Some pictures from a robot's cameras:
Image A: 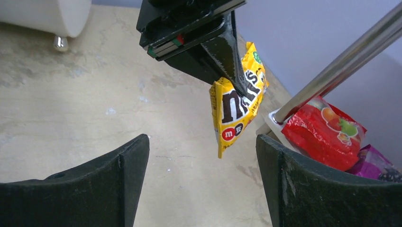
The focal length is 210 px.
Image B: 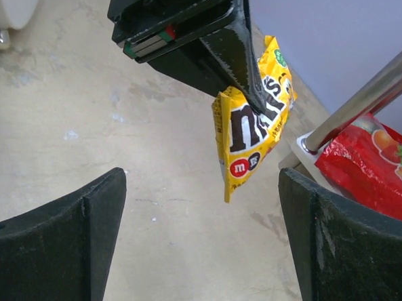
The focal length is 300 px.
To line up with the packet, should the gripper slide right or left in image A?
right
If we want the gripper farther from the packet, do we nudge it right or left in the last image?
left
